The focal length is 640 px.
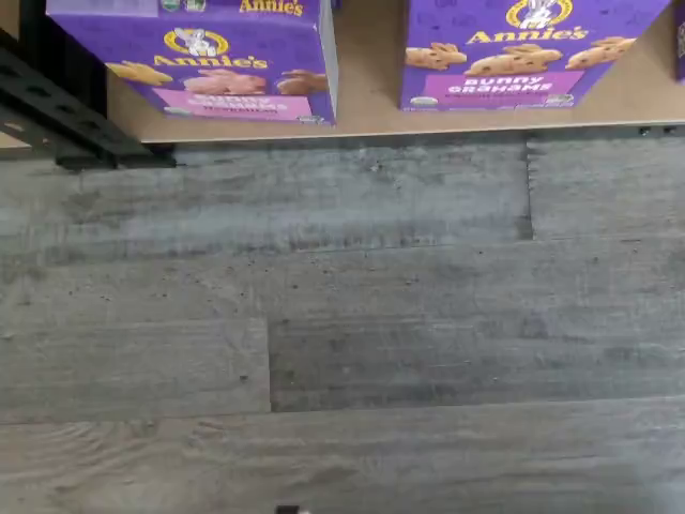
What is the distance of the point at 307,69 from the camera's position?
38.6 centimetres

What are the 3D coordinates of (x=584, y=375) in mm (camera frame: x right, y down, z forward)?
(202, 92, 562)

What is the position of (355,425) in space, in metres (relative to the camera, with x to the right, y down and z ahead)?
(0.004, 0.138, 0.568)

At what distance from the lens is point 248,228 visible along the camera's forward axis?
1.928 feet

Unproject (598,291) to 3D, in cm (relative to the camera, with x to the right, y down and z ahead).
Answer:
(21.6, 2.0, 56.8)

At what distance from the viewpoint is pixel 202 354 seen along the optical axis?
22.82 inches

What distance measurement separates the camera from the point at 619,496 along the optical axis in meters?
0.553

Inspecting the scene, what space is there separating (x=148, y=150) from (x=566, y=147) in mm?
366

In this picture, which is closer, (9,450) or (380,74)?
(380,74)

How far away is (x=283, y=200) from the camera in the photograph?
0.588 m

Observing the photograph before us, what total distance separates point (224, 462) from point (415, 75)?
364 millimetres

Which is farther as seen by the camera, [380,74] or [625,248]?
[625,248]

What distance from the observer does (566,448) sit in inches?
21.95

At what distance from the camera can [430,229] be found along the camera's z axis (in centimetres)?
57.9

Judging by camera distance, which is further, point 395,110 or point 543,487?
point 543,487

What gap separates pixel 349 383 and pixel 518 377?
5.82 inches

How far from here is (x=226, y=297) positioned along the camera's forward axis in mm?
583

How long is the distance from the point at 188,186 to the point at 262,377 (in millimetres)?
187

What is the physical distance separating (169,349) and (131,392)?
51mm

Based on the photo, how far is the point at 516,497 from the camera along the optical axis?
1.825 feet

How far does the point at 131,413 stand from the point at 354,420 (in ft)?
0.656
